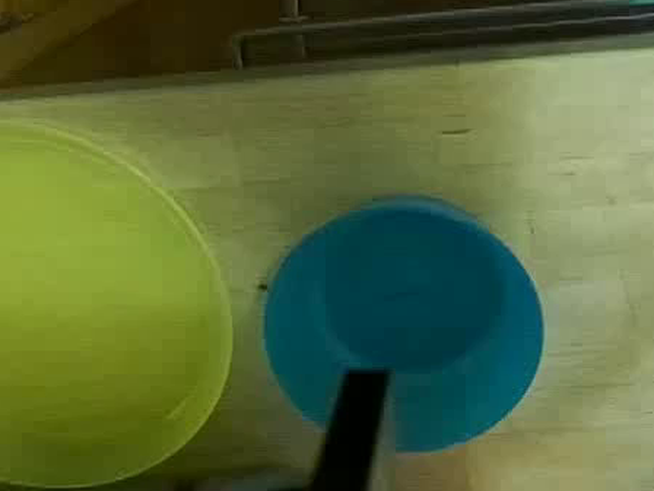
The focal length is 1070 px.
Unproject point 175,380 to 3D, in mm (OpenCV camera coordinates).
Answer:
(-71, 65, 526)

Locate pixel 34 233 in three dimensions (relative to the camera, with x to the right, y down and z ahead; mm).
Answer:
(-132, -5, 513)

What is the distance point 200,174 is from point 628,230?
0.194 meters

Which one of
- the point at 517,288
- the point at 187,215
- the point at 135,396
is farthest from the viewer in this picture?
the point at 135,396

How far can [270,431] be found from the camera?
1.761 ft

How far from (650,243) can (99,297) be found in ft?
0.844

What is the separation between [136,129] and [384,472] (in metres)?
0.364

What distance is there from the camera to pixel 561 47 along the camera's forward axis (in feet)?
1.494

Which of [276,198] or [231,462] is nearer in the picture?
[276,198]

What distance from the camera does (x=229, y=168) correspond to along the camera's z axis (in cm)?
48.9

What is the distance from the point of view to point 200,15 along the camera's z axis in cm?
82.1

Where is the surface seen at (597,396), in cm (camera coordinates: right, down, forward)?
(13.2, 7.4, 50.8)

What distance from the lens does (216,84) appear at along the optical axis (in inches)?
18.83

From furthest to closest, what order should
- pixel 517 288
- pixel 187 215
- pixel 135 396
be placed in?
pixel 135 396, pixel 187 215, pixel 517 288

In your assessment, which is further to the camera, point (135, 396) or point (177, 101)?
point (135, 396)

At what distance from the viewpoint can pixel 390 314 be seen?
50.5 centimetres

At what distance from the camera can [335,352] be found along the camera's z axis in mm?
510

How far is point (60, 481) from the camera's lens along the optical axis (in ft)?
1.766

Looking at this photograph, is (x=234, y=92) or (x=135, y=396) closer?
(x=234, y=92)

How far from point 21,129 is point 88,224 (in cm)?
5.0

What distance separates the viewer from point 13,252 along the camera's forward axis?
1.700 feet

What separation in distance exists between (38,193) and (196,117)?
0.082 metres

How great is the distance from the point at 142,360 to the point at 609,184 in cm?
23.6
